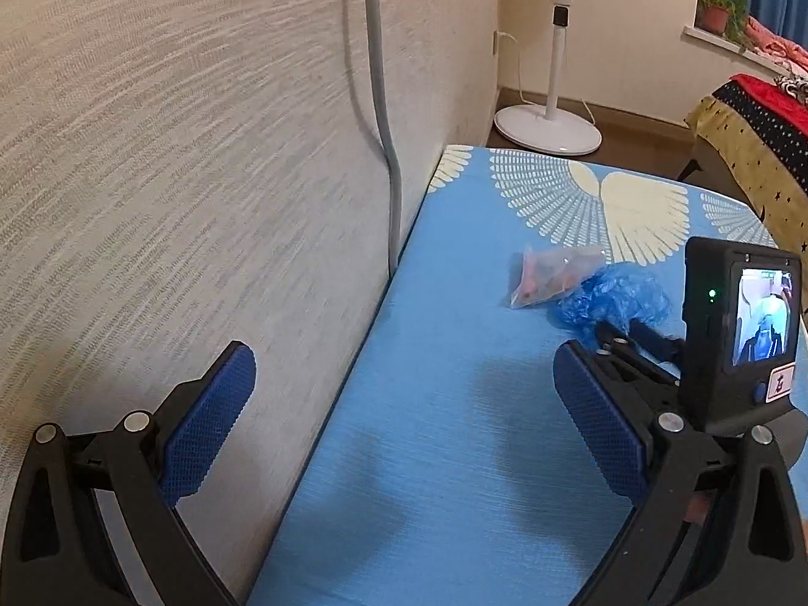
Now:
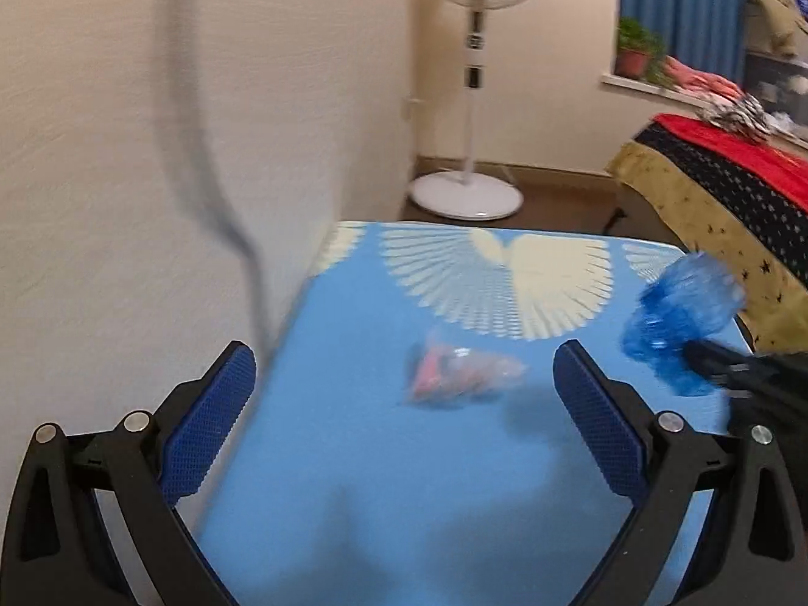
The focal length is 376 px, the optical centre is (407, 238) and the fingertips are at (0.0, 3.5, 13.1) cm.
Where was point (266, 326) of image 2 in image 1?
[397, 236]
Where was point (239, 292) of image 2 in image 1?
[385, 204]
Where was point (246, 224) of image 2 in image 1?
[392, 145]
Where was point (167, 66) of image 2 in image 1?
[343, 1]
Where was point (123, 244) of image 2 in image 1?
[313, 154]
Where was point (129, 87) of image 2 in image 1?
[318, 18]
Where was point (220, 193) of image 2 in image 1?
[377, 114]
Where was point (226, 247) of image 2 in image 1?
[380, 164]
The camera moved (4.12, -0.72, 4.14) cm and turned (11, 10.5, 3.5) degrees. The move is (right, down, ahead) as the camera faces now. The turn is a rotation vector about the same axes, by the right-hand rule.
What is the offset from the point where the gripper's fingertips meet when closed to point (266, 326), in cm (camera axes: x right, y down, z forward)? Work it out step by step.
In image 1: (397, 236)
Lens distortion: too large to triangulate
Depth by eye ≈ 27.1 cm
Right of the camera ≈ -10.9 cm
Down from the camera ≈ 6.8 cm
From the fingertips = (right, down, depth) - fingertips = (-10.9, 6.8, 27.1) - (0.0, 3.5, 13.1) = (-10.9, 3.3, 14.0) cm
Between the fingers? no
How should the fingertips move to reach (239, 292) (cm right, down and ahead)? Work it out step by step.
In image 1: (385, 204)
Lens distortion: too large to triangulate
Depth by eye ≈ 23.1 cm
Right of the camera ≈ -11.2 cm
Down from the camera ≈ 3.6 cm
From the fingertips = (right, down, depth) - fingertips = (-11.2, 3.6, 23.1) - (0.0, 3.5, 13.1) = (-11.2, 0.1, 10.0) cm
Between the fingers? no
